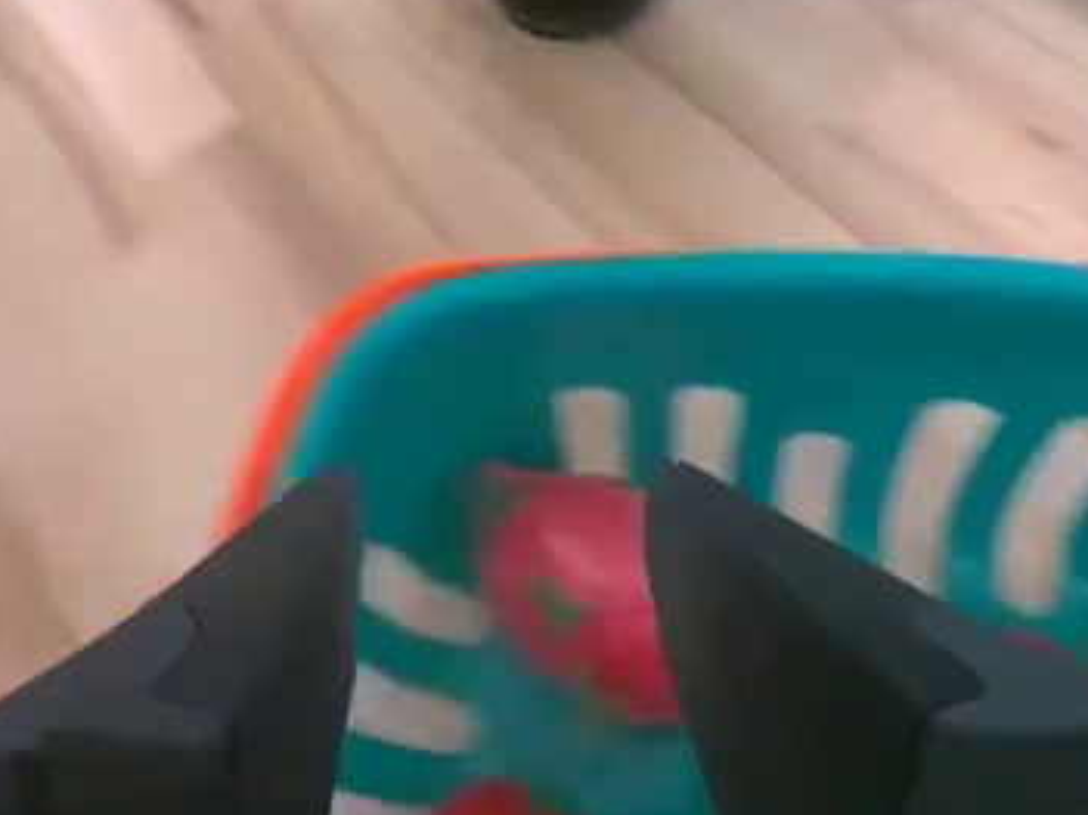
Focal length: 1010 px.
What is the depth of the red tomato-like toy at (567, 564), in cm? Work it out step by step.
Physical size ≈ 5.0 cm
Edge pixels: (553, 472), (589, 695)
Apparent size = √((589 − 553)² + (695 − 472)²) = 226 px
Distance from the camera = focal length × physical size ÷ apparent size = 1010 × 5.0 ÷ 226 = 22.3 cm
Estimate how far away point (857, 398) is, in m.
0.210
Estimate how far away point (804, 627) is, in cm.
7.1
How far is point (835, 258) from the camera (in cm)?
18.6
